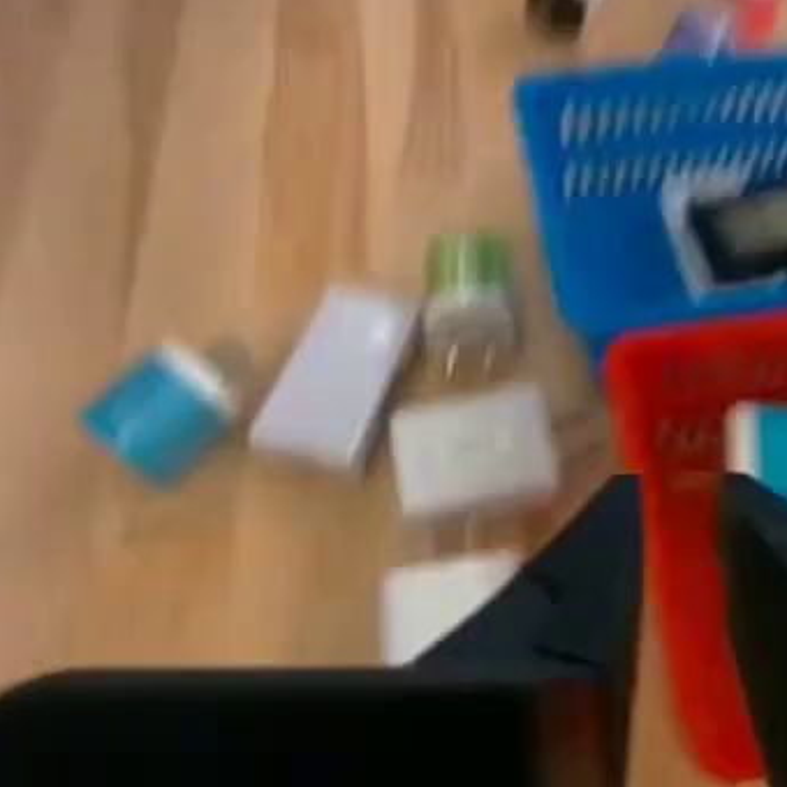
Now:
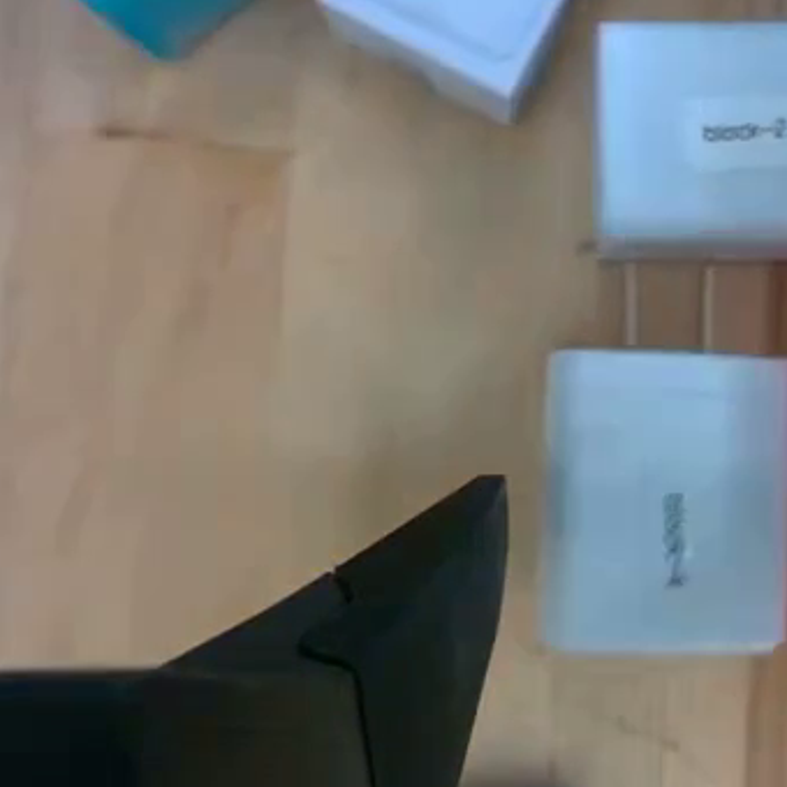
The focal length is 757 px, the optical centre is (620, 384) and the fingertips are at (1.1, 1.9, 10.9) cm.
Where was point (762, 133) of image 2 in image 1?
[481, 444]
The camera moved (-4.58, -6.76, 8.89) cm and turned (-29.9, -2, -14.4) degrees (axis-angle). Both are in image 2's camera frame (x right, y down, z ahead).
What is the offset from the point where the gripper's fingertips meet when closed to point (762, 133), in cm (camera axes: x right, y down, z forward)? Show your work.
Match in image 1: (481, 444)
Lens distortion: small
With the camera's turn undone = (481, 444) rotated by (29.9, 2, 14.4) degrees = (537, -9)
Shift in x = 537 - 762 = -225 px
Pixels from centre = 537 - 620 = -83 px
Depth = (focal length * move right - pixels from centre * move ahead) / shift = (757 * (-4.58) - (-83) * 8.89) / (-225) = (-3467.06 - (-737.87)) / (-225) = -2729.19 / (-225) = 12.1 cm
Right of the camera = (x - centre x) * depth / focal length = (762 - 620) * 12.1 / 757 = 2.3 cm
Down from the camera = (y - centre y) * depth / focal length = (133 - 384) * 12.1 / 757 = -4.0 cm
From the fingertips = (right, down, depth) - fingertips = (2.3, -4.0, 12.1) - (1.1, 1.9, 10.9) = (1.2, -5.9, 1.2) cm
Between the fingers? no
